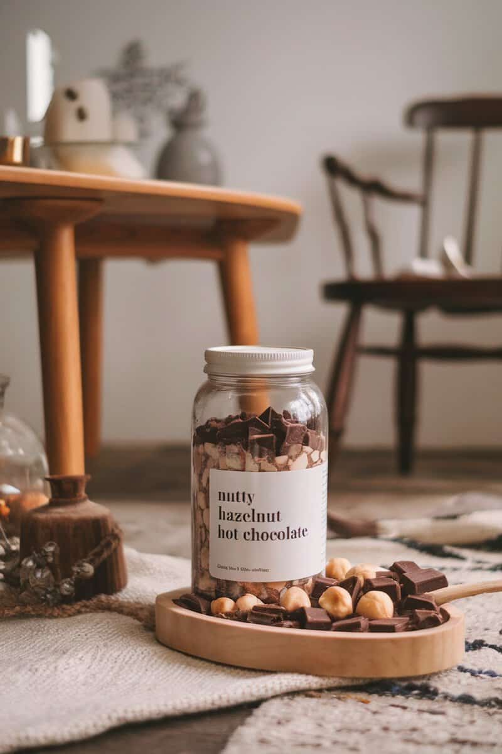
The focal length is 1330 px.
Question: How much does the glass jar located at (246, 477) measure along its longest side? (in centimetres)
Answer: It measures roughly 16.7 centimeters.

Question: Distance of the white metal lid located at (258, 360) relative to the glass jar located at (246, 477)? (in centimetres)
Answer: It's about 8.0 centimeters.

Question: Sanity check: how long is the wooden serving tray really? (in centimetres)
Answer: About 19.7 centimeters.

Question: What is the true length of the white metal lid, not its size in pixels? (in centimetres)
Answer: About 7.3 centimeters, I think.

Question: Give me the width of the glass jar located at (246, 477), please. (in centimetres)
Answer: The glass jar located at (246, 477): about 9.1 centimeters.

